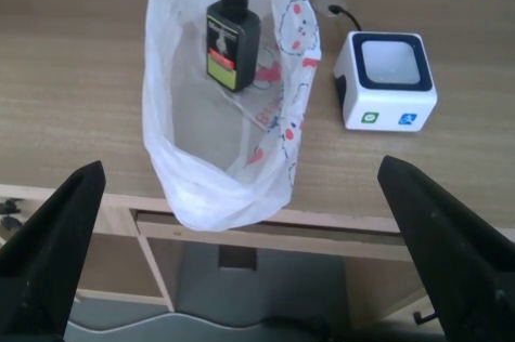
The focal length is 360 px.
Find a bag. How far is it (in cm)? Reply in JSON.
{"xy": [222, 135], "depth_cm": 43.7}
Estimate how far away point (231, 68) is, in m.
0.448
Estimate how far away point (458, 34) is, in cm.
55.9
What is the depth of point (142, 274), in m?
0.948
